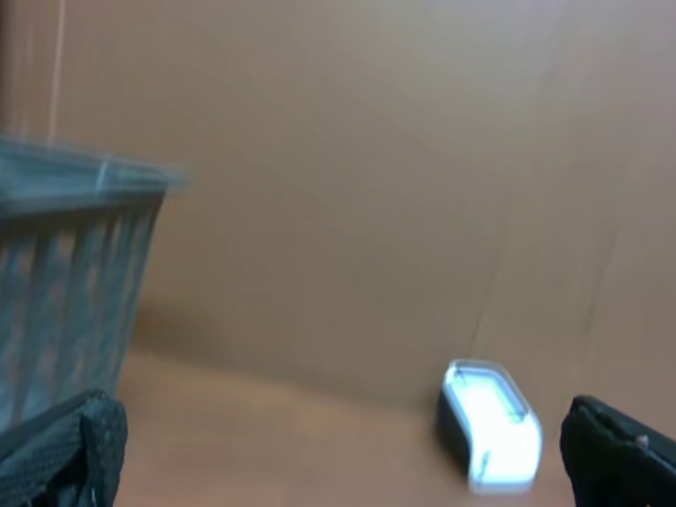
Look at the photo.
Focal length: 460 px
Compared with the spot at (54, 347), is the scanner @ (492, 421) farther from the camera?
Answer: yes
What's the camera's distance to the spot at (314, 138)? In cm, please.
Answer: 60.9
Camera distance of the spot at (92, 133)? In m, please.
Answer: 0.631
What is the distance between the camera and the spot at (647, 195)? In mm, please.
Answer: 589
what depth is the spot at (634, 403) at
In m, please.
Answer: 0.632
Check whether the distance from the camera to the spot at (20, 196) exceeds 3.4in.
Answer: yes
